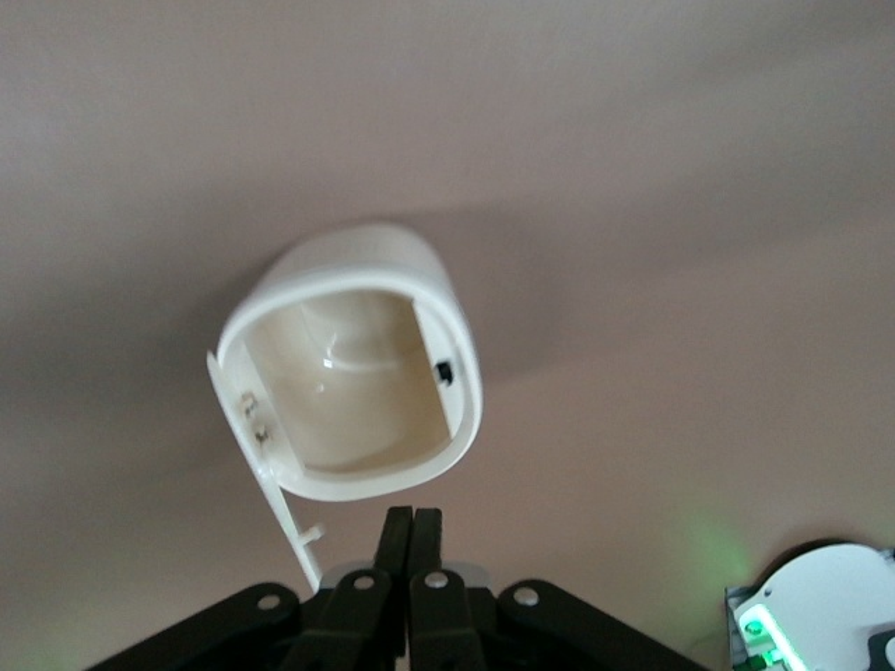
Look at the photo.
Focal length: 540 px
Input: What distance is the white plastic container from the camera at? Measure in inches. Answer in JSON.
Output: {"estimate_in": 15.9}
